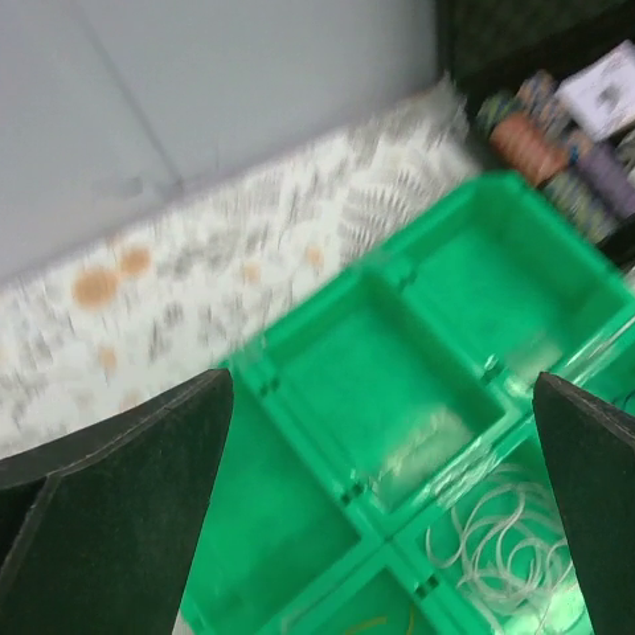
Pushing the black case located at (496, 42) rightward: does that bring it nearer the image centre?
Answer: no
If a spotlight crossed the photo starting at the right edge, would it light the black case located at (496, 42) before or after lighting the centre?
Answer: before
